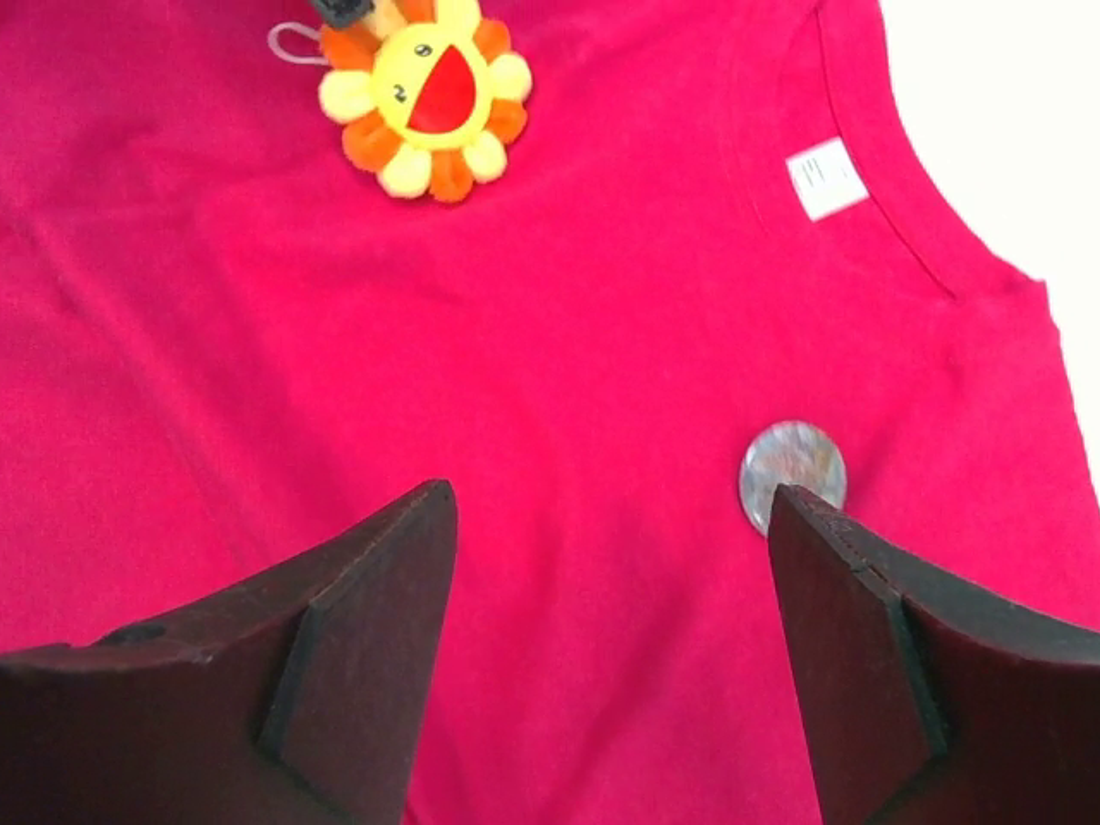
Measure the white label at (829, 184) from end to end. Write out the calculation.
True size ≈ 2.6 cm
Opposite edges: (813, 148), (840, 209)
Apparent size = sqrt((840 - 813)^2 + (209 - 148)^2) = 67 px
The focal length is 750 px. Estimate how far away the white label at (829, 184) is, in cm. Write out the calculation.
Depth = focal length * true size / apparent size = 750 * 2.6 / 67 = 29.1 cm
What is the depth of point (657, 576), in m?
0.27
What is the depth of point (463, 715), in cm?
24.7
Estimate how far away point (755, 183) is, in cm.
28.6
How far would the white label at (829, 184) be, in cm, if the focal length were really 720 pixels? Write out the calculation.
Depth = focal length * true size / apparent size = 720 * 2.6 / 67 = 27.9 cm
